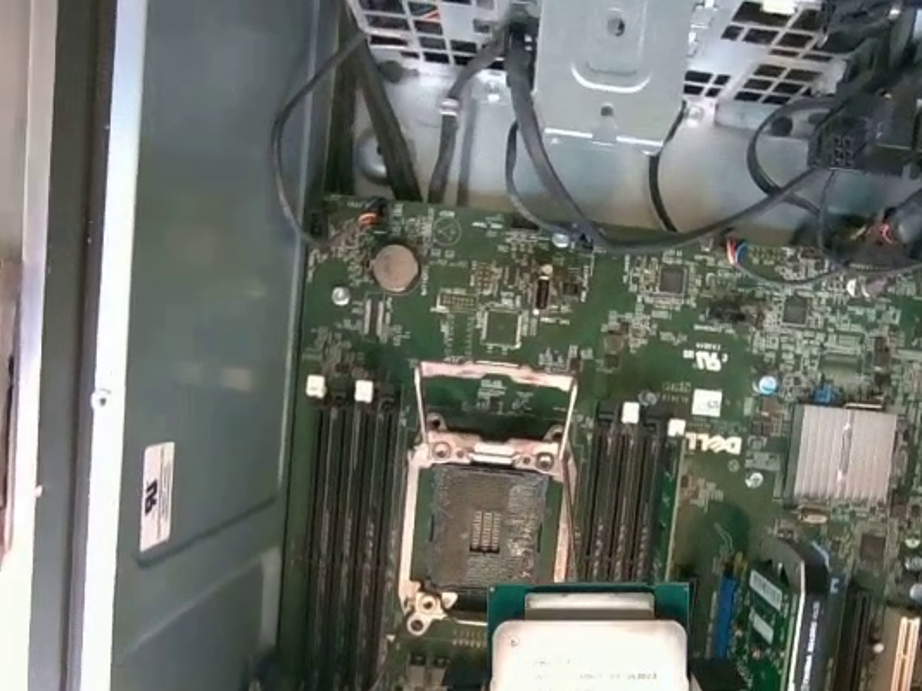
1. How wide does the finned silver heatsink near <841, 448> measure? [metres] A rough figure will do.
Roughly 0.05 metres
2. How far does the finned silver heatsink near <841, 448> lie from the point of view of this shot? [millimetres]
Roughly 313 millimetres
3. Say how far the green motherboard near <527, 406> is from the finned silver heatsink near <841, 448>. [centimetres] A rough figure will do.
Roughly 15 centimetres
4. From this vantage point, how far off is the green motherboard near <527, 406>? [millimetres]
Roughly 316 millimetres
